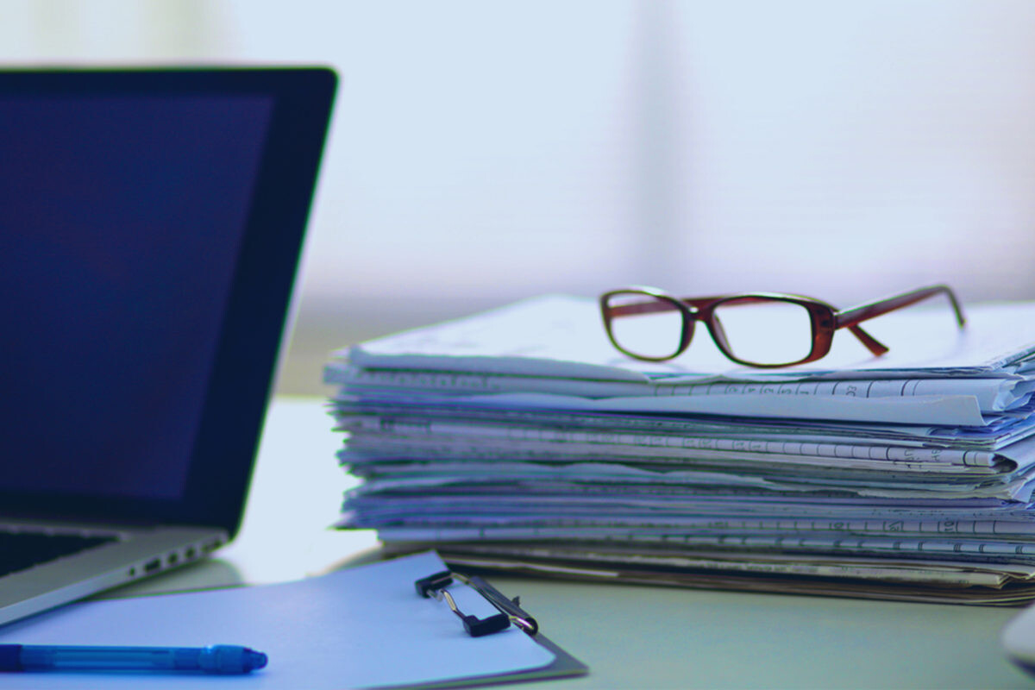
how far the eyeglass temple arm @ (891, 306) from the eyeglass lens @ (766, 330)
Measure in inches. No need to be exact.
~4 in
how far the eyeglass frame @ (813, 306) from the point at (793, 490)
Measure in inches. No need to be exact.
~4 in
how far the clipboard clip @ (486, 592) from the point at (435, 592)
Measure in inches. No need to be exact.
~1 in
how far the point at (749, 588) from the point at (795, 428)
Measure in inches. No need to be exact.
~3 in
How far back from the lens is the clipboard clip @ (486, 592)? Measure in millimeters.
~664 mm
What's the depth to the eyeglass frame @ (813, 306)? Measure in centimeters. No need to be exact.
~69 cm
